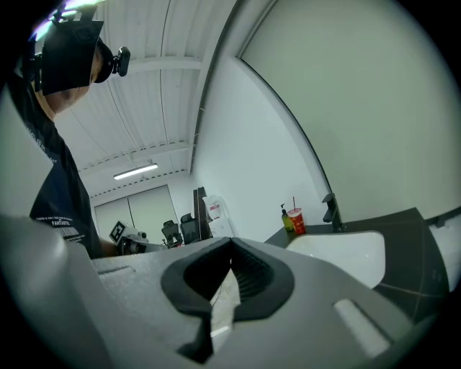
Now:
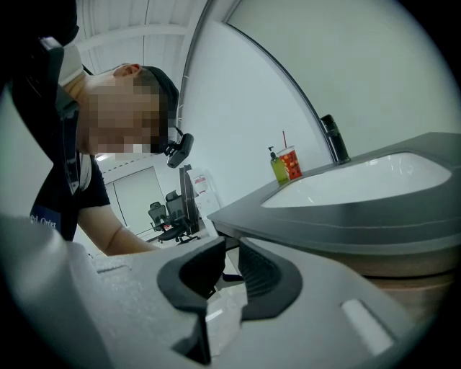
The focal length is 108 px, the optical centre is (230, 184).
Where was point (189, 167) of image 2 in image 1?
[202, 190]
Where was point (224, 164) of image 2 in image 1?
[238, 198]
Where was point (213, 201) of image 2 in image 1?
[226, 227]
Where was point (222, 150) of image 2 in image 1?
[238, 187]
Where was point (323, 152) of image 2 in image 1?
[325, 209]
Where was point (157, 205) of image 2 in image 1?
[170, 224]
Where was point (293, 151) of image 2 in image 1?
[300, 214]
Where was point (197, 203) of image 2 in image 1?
[211, 228]
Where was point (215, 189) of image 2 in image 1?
[228, 215]
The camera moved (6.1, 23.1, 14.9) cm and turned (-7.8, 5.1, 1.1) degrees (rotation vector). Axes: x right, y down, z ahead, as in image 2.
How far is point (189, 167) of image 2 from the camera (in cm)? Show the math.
In image 1: (202, 190)
Lens distortion: small
With the camera's turn undone = (202, 190) rotated by (7.8, -5.1, -1.1) degrees = (191, 176)
Parallax in y = 176 - 167 = 9 px, too small to triangulate
Estimated depth ~ 280.0 cm
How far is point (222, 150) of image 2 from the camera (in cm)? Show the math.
In image 1: (238, 187)
Lens distortion: small
With the camera's turn undone = (238, 187) rotated by (7.8, -5.1, -1.1) degrees = (228, 172)
Parallax in y = 172 - 150 = 22 px
Pixels from centre = 172 - 184 = -12 px
Depth = (focal length * move down - pixels from centre * move ahead) / parallax = (108 * 23.1 - (-12) * 14.9) / 22 = (2494.8 - (-178.8)) / 22 = 2673.6 / 22 = 121.5 cm
